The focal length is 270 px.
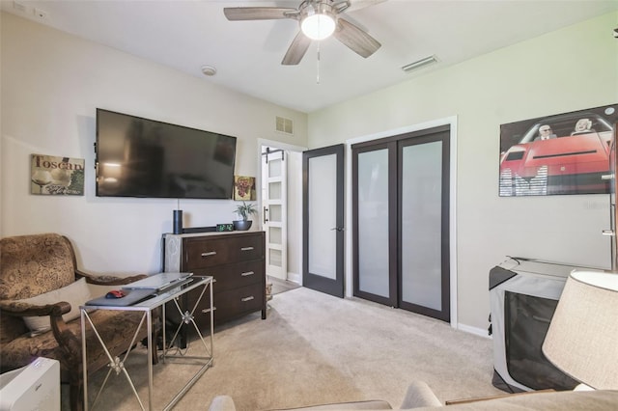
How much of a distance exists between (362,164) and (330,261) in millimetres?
1540

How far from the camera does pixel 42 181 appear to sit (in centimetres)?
222

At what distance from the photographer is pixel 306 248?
4.49 metres

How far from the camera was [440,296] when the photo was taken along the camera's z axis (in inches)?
122

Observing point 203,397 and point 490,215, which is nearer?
point 203,397

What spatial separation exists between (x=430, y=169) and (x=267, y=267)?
3.46 metres

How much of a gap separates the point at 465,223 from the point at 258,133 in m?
2.81

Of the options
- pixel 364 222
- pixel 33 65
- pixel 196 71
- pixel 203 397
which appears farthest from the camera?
pixel 364 222

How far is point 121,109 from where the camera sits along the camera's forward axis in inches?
104

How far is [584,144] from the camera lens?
7.27ft

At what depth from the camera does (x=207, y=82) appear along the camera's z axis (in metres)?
3.28

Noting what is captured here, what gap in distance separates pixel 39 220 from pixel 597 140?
4530mm

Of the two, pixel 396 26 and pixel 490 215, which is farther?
pixel 490 215

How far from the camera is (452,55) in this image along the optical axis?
2.75 metres

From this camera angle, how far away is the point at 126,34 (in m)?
2.38

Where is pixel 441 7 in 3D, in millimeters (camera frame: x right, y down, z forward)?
(1008, -1507, 2062)

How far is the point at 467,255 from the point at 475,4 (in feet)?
7.32

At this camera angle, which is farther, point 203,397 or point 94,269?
point 94,269

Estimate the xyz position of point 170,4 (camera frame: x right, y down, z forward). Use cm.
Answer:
(-103, -150, 202)

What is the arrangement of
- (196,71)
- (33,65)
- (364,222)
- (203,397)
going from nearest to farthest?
1. (203,397)
2. (33,65)
3. (196,71)
4. (364,222)

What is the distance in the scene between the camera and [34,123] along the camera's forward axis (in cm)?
220

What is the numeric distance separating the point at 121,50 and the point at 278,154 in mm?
2702

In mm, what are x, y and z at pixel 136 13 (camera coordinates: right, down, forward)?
(-1350, -1501, 2127)
